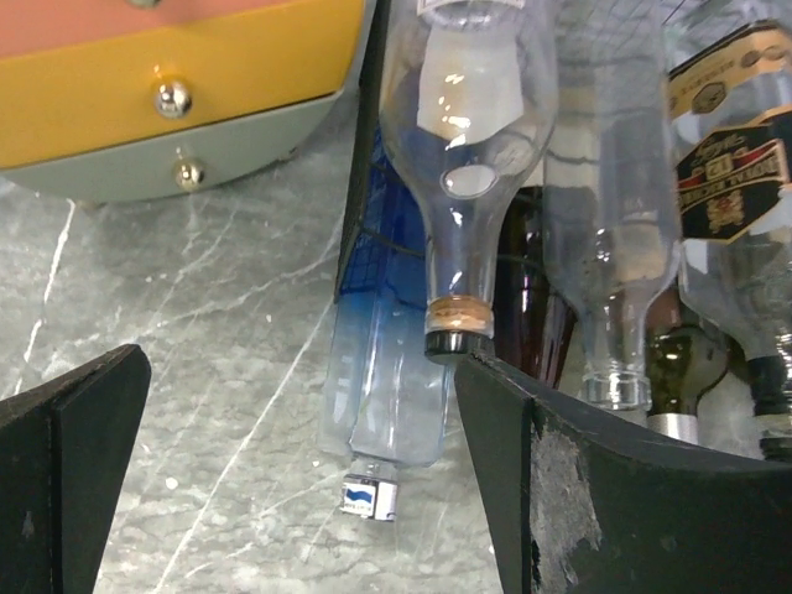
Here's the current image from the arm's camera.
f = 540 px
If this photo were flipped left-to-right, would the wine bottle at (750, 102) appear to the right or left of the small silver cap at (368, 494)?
left
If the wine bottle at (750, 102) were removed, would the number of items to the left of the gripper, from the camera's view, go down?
no
